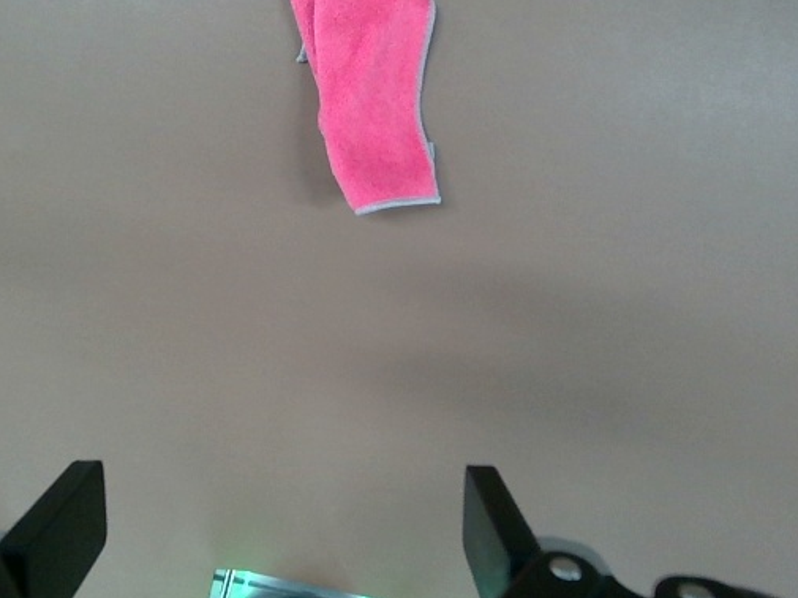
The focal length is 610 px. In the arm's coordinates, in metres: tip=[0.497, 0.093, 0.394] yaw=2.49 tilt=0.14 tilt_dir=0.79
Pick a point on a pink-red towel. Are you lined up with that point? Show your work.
Pink-red towel: at (364, 18)
Where the gripper would land: (322, 209)
Offset right in the image ≈ 0.036 m
Offset up in the image ≈ 0.158 m
Image right, in the arm's axes = (cos(yaw), sin(yaw)) = (cos(2.49), sin(2.49)) = (-0.795, 0.606)
Image up, in the arm's axes = (-sin(yaw), cos(yaw)) = (-0.606, -0.795)
Move = offset right × image right + offset up × image up = 0.036 × (-0.795, 0.606) + 0.158 × (-0.606, -0.795) = (-0.124, -0.104) m
Goal = tip + move = (0.497, 0.093) + (-0.124, -0.104) = (0.373, -0.011) m
Length of the move = √((-0.124)² + (-0.104)²) = 0.162 m
Lined up (within 0.02 m)? 0.162 ≥ 0.02, so no
